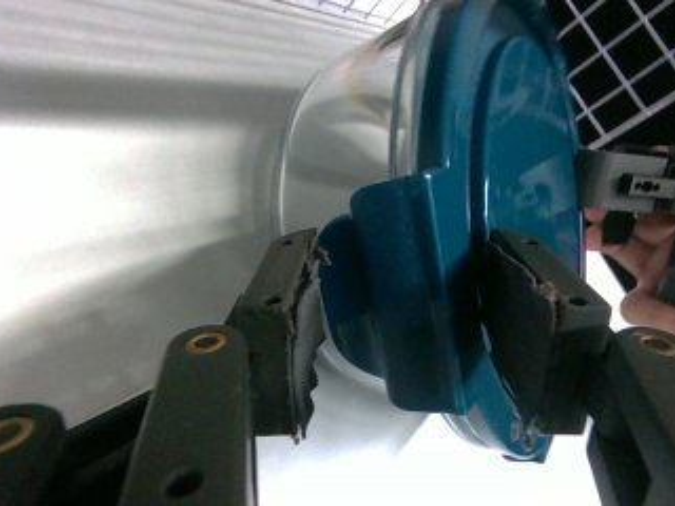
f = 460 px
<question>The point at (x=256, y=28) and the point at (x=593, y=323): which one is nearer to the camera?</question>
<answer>The point at (x=593, y=323) is nearer the lens.</answer>
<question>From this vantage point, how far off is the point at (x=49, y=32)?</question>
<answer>It's about 0.140 m away.</answer>
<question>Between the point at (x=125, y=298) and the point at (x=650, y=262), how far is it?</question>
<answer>roughly 0.267 m</answer>
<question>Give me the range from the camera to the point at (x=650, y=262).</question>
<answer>I'd say 0.250 m.</answer>
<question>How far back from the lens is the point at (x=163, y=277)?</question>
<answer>Roughly 0.128 m from the viewpoint.</answer>
